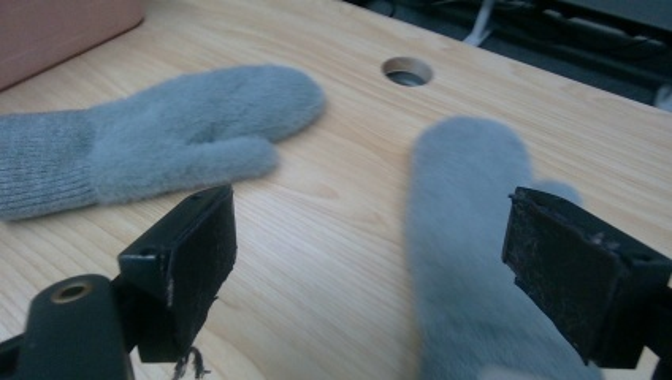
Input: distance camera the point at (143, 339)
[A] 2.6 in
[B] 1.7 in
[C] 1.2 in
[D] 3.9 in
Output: A
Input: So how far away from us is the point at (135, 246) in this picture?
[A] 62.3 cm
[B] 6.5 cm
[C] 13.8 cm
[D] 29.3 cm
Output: B
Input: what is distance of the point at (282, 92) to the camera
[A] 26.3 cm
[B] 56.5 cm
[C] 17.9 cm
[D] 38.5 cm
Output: A
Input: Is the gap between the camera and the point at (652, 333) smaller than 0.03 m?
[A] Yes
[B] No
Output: B
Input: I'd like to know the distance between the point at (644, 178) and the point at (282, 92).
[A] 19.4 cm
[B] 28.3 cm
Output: B
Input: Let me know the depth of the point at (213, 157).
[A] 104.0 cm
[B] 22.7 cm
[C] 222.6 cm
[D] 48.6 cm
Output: B
